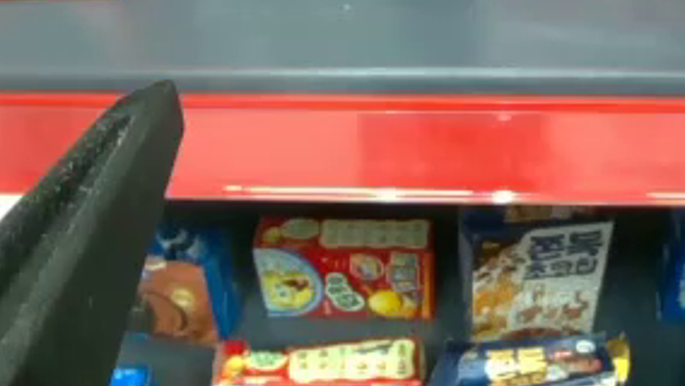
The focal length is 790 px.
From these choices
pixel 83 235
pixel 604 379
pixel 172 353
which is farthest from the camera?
pixel 172 353

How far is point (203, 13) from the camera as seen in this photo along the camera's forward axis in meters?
0.317

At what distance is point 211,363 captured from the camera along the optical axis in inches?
25.51

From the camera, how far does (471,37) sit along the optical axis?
0.962 ft

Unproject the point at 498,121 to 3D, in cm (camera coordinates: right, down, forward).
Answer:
(5.5, -2.5, 27.3)

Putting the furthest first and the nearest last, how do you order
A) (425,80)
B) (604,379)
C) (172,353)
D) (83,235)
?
(172,353) > (604,379) > (425,80) > (83,235)

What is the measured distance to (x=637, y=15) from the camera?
0.981 feet

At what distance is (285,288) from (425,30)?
0.336m

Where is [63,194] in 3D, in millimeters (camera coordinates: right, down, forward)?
(-35, 0, 105)

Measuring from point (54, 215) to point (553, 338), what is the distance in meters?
0.430

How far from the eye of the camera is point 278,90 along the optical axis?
288 mm

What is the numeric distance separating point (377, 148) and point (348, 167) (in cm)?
1.3

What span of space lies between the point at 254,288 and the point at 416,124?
15.09 inches

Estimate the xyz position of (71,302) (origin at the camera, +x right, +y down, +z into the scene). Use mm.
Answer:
(-30, 12, 92)

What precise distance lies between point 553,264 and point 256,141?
0.992 ft

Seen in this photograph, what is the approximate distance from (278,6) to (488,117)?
0.100 meters

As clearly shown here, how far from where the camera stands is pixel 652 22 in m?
0.295

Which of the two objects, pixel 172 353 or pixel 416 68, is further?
pixel 172 353

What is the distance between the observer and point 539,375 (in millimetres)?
467

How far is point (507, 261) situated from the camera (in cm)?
52.7

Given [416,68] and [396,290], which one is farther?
[396,290]

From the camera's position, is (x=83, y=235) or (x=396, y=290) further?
(x=396, y=290)

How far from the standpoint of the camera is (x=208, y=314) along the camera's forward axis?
618mm
